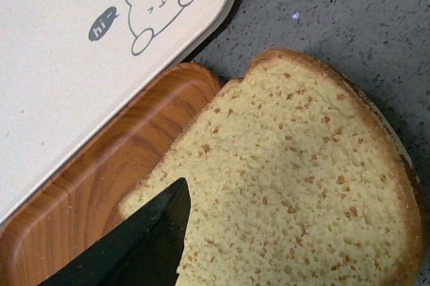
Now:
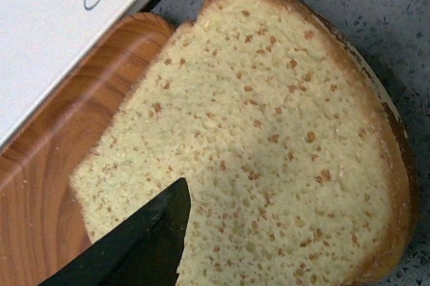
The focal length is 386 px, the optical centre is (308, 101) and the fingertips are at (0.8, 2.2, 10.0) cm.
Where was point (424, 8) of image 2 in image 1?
out of view
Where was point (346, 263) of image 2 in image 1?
[370, 284]
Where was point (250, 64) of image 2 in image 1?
[290, 117]
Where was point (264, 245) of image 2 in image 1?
[300, 268]
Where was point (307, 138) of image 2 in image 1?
[338, 181]
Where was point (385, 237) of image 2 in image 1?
[401, 263]
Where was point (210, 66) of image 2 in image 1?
[255, 117]
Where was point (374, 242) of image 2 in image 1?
[393, 267]
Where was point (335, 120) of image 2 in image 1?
[361, 167]
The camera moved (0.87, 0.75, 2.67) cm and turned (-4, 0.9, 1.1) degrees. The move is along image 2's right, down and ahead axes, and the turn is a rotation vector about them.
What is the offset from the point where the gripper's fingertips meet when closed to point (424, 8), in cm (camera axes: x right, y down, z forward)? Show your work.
In image 1: out of view, so can't triangulate
Depth by eye ≈ 13.4 cm
Right of the camera = (x − centre x) × depth / focal length = (424 − 308) × 13.4 / 386 = 4.0 cm
Down from the camera = (y − centre y) × depth / focal length = (8 − 101) × 13.4 / 386 = -3.2 cm
From the fingertips = (right, down, depth) − fingertips = (4.0, -3.2, 13.4) − (0.8, 2.2, 10.0) = (3.2, -5.4, 3.4) cm
Would the fingertips close on that exact spot? no
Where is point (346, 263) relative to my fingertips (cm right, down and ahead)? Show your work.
In image 1: (370, 284)
Lens distortion: small
Without the rotation = (370, 284) rotated by (4, -0.9, -1.1) degrees = (365, 250)
Shift in x = 365 − 346 = 19 px
Pixels from centre = 365 − 308 = 57 px
Depth = (focal length × move right − pixels from centre × move ahead) / shift = (386 × 0.87 − 57 × 2.67) / 19 = (335.82 − 152.19) / 19 = 183.63 / 19 = 9.7 cm
Right of the camera = (x − centre x) × depth / focal length = (346 − 308) × 9.7 / 386 = 1.0 cm
Down from the camera = (y − centre y) × depth / focal length = (263 − 101) × 9.7 / 386 = 4.1 cm
From the fingertips = (right, down, depth) − fingertips = (1.0, 4.1, 9.7) − (0.8, 2.2, 10.0) = (0.2, 1.9, -0.3) cm
Would the fingertips close on that exact spot? maybe
